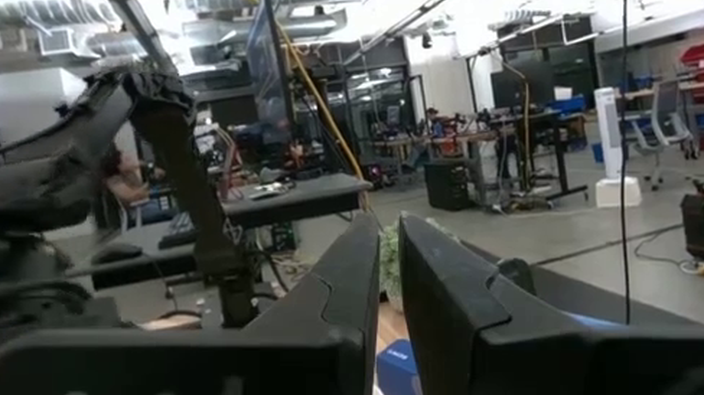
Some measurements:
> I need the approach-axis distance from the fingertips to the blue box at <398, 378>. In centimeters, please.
24.7 centimeters
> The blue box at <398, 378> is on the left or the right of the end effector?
right
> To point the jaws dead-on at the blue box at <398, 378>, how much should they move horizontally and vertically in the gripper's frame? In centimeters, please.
right by 3.6 centimeters / down by 30.9 centimeters
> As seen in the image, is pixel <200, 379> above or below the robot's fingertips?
below
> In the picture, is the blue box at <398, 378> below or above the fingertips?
below
